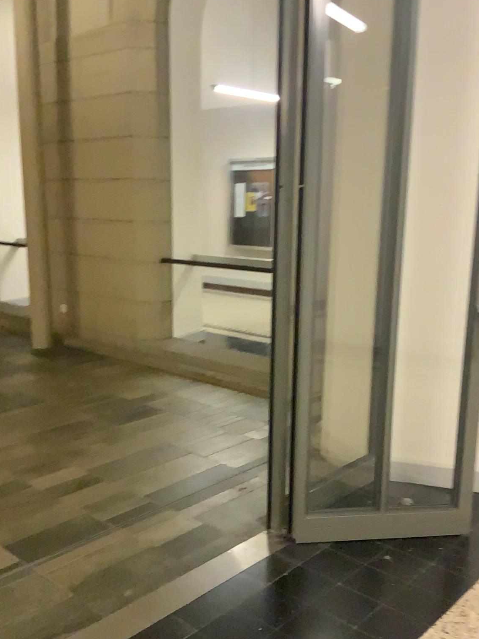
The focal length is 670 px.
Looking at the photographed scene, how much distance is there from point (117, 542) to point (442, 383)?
1846mm

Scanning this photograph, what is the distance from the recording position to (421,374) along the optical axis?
3.58 metres

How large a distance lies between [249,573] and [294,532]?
0.31m

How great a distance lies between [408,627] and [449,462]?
1348 mm

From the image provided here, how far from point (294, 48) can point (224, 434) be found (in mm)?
2521

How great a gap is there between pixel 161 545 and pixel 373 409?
1.38 meters

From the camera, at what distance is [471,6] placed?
320 centimetres

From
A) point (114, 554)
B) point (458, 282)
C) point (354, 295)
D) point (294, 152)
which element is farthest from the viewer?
point (354, 295)

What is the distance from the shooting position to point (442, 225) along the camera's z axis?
3417 mm

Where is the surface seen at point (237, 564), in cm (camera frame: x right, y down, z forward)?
(-1, 102, 279)

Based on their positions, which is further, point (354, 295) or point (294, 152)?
point (354, 295)

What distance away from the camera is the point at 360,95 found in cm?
353

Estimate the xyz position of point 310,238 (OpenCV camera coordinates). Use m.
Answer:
(0.29, -0.33, 2.75)

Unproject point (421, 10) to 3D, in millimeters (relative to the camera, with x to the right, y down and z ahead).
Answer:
(871, -1483, 3289)

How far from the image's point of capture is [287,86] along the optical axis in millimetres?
2647

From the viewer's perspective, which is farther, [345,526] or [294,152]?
[345,526]

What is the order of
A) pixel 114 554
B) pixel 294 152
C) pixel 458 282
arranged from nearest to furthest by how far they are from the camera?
pixel 294 152, pixel 114 554, pixel 458 282

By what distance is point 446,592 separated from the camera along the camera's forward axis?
2.60 meters

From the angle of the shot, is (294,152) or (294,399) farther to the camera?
(294,399)

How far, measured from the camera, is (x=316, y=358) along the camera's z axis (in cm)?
284

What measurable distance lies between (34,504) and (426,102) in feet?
9.09

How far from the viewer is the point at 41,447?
4.07 meters

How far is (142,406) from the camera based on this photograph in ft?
16.1
